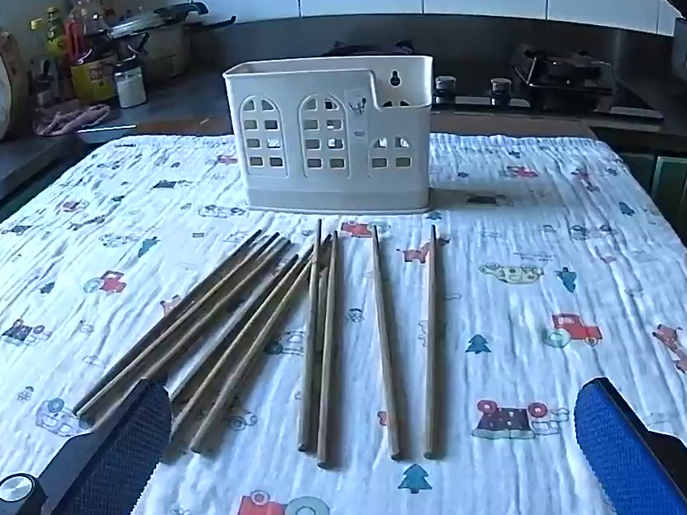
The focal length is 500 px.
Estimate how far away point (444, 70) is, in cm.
110.6
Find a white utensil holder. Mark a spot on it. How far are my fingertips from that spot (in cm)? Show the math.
Where the fingertips would meet: at (371, 382), depth ≈ 12.9 cm
White utensil holder: at (331, 133), depth ≈ 45.3 cm
Forward = object depth - fingertip depth = 45.3 - 12.9 = 32.4 cm
Right of the fingertips ≈ -3.5 cm
Down from the fingertips ≈ -14.0 cm
Straight-line distance = √(forward² + right² + down²) = √(32.4² + (-3.5)² + (-14.0)²) = 35.5 cm
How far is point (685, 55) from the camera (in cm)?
88.8
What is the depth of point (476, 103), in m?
0.879
